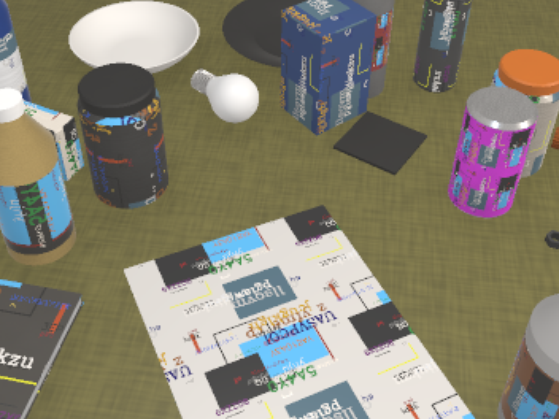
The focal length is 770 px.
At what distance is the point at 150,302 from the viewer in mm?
699

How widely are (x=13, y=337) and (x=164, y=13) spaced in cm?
51.1

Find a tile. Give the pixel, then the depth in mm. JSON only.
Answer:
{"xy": [380, 142], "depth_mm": 854}

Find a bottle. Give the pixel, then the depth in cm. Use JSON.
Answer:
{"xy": [26, 181], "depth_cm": 65.5}

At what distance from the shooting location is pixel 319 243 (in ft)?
2.464

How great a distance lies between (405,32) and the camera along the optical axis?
1023mm

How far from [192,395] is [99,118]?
0.260 meters

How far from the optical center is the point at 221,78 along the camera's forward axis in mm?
857

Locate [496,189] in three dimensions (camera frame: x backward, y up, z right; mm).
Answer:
(-745, 19, 210)

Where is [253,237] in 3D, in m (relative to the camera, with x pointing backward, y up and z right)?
(-0.756, -0.027, -0.026)

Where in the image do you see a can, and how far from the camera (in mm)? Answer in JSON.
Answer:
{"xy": [491, 151], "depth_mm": 713}

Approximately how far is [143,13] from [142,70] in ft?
1.039

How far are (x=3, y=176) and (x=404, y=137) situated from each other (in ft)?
1.419

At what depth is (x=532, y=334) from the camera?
538 mm

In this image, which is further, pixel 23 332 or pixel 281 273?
pixel 281 273

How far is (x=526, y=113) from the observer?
0.703 metres

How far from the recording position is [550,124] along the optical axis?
771 millimetres

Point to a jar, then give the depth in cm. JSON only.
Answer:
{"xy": [123, 135], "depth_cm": 70.7}

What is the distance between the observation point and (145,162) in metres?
0.740
